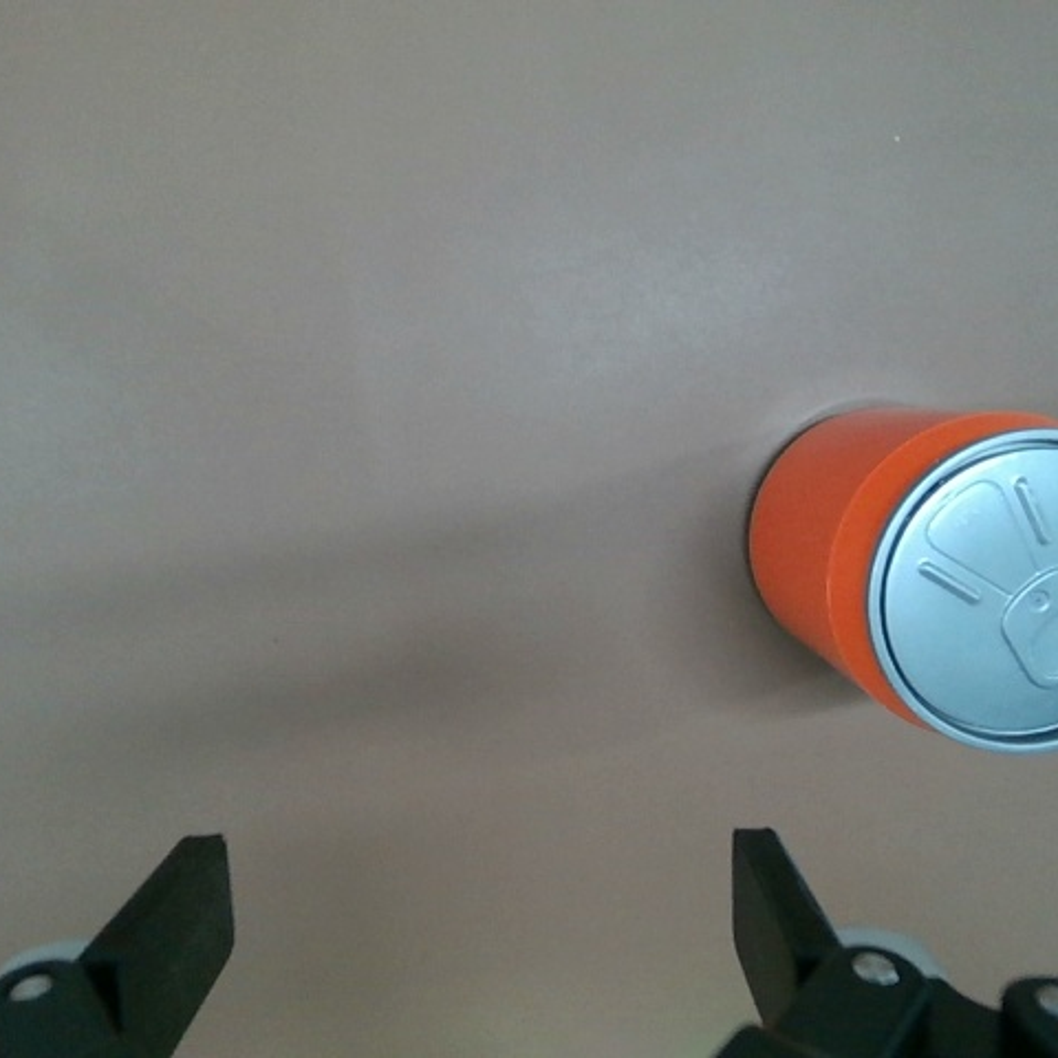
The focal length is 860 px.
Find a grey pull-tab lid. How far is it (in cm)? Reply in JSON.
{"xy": [1034, 574], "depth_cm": 41.9}
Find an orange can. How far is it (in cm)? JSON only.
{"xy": [990, 567], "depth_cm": 41.9}
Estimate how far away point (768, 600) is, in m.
0.600
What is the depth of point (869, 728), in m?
0.648
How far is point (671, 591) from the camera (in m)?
0.630
